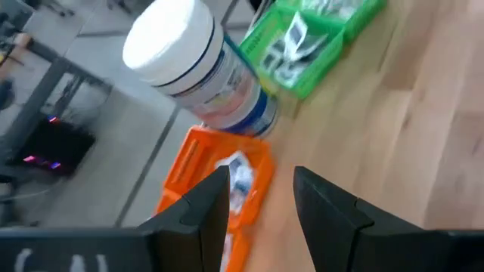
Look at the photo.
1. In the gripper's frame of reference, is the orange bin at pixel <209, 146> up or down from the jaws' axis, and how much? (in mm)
99 millimeters down
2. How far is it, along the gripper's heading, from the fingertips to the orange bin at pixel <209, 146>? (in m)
0.290 meters
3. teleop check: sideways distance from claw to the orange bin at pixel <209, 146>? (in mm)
69 millimeters left
